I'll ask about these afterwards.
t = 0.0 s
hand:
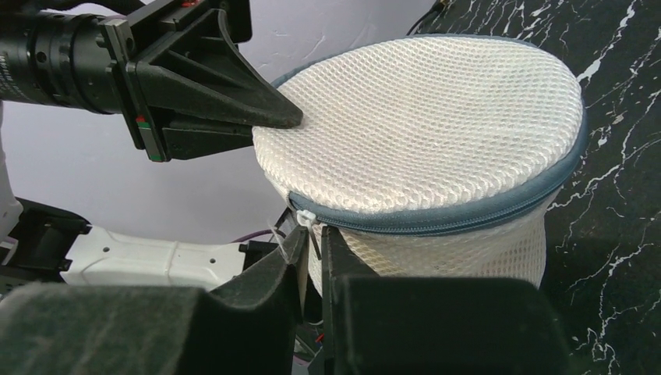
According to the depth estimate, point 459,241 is 132mm from the camera.
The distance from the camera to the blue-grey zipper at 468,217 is 122mm.
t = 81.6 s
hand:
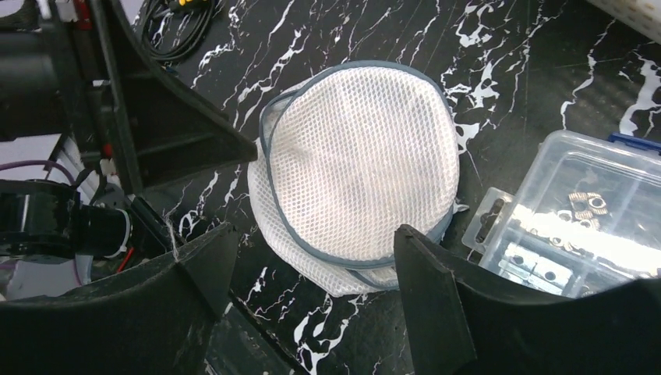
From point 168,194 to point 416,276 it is 406mm.
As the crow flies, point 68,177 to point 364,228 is 580mm.
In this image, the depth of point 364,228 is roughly 256mm.
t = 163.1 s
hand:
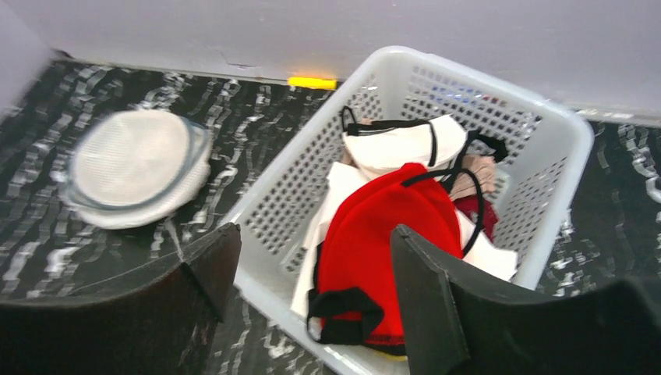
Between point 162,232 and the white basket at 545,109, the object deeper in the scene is point 162,232.
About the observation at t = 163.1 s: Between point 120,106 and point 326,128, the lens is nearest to point 326,128.
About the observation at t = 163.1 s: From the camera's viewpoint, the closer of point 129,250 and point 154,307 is point 154,307.
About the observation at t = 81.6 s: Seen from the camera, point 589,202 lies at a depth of 185mm.
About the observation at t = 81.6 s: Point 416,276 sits 111mm from the camera.
